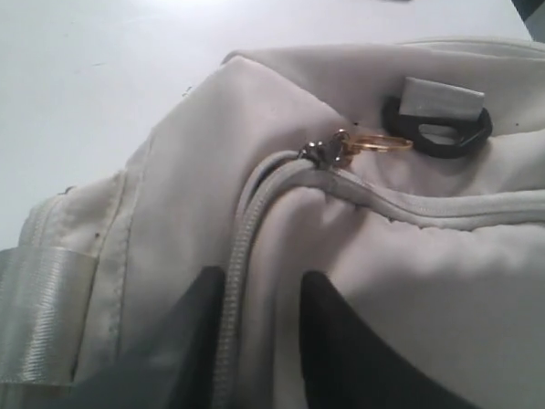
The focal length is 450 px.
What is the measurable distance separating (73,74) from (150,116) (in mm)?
61

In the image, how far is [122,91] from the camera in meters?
0.317

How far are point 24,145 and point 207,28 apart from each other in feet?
0.556

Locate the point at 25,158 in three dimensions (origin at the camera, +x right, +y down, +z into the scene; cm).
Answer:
(-15.3, -2.9, 27.8)

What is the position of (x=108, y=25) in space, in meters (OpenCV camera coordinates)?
(-0.125, -0.137, 0.340)

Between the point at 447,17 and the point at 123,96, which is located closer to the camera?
the point at 123,96

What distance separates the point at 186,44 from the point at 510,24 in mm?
362

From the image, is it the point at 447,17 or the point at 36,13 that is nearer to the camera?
the point at 36,13

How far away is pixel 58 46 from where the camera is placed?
12.59 inches

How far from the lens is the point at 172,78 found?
333mm

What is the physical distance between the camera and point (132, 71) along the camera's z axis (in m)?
0.327

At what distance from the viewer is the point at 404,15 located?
0.445 meters

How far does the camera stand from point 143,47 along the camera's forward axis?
13.37 inches

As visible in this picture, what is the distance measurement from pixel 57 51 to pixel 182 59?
8.7cm

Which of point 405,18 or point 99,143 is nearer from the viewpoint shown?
point 99,143

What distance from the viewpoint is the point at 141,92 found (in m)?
0.321

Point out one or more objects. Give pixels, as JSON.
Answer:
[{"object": "zipper ridge", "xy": [234, 263]}]

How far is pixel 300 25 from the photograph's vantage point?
39.6 centimetres
